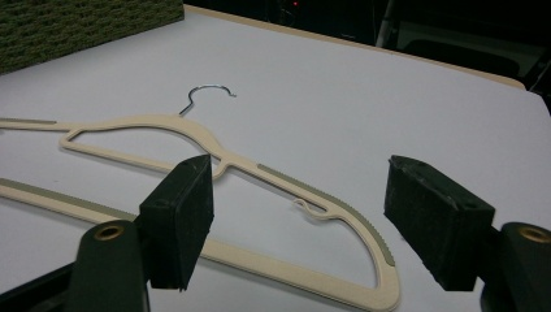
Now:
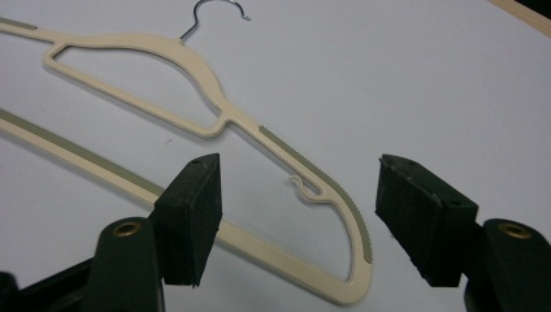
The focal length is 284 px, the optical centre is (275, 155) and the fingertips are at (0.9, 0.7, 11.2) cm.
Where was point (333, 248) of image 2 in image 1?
[352, 259]
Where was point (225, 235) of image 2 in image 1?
[234, 258]
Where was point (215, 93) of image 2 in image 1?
[214, 146]
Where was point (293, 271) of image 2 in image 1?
[314, 285]
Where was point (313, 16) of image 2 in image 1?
[290, 88]
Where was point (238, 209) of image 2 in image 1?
[248, 237]
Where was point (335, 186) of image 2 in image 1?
[339, 203]
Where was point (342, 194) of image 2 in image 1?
[348, 209]
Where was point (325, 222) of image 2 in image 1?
[337, 237]
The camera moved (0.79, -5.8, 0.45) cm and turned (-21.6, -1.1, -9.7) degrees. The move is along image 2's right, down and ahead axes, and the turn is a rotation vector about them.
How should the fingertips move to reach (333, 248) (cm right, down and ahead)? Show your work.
In image 1: (352, 259)
Lens distortion: small
Without the rotation = (352, 259) rotated by (21.6, 1.1, 9.7) degrees = (344, 159)
Disparity in y = 159 − 248 = -89 px
Pixels from centre = 159 − 155 = 4 px
Depth = (focal length × move down − pixels from centre × move ahead) ÷ disparity = (284 × (-5.8) − 4 × 0.45) ÷ (-89) = (-1647.2 − 1.8) ÷ (-89) = -1649 ÷ (-89) = 18.5 cm
Right of the camera = (x − centre x) × depth ÷ focal length = (333 − 275) × 18.5 ÷ 284 = 3.8 cm
Down from the camera = (y − centre y) × depth ÷ focal length = (248 − 155) × 18.5 ÷ 284 = 6.1 cm
Offset = (right, down, depth) − fingertips = (3.8, 6.1, 18.5) − (0.9, 0.7, 11.2) = (2.9, 5.4, 7.3) cm
Would the fingertips close on that exact spot? no
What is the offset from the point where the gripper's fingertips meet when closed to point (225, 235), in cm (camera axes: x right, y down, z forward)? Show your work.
In image 1: (234, 258)
Lens distortion: small
Without the rotation = (234, 258) rotated by (21.6, 1.1, 9.7) degrees = (235, 140)
Disparity in y = 140 − 235 = -95 px
Pixels from centre = 140 − 155 = -15 px
Depth = (focal length × move down − pixels from centre × move ahead) ÷ disparity = (284 × (-5.8) − (-15) × 0.45) ÷ (-95) = (-1647.2 − (-6.75)) ÷ (-95) = -1640.45 ÷ (-95) = 17.3 cm
Right of the camera = (x − centre x) × depth ÷ focal length = (225 − 275) × 17.3 ÷ 284 = -3.0 cm
Down from the camera = (y − centre y) × depth ÷ focal length = (235 − 155) × 17.3 ÷ 284 = 4.9 cm
Offset = (right, down, depth) − fingertips = (-3.0, 4.9, 17.3) − (0.9, 0.7, 11.2) = (-3.9, 4.2, 6.1) cm
Would the fingertips close on that exact spot? no
